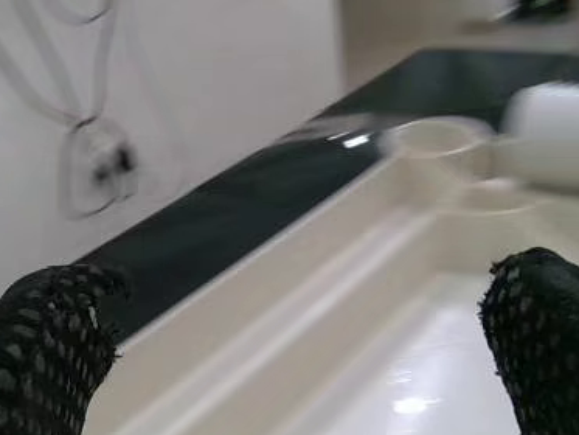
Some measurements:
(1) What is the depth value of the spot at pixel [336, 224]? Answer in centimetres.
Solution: Roughly 33.7 centimetres.
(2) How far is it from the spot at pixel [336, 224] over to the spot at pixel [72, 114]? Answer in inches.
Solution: roughly 33.3 inches
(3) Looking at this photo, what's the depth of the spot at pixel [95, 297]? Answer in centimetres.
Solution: I'd estimate 9.0 centimetres.
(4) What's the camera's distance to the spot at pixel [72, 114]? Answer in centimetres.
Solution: Estimated at 106.2 centimetres.
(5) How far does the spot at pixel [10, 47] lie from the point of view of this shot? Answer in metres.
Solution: Its depth is about 0.911 metres.
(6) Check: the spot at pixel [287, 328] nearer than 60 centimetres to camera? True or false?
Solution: true
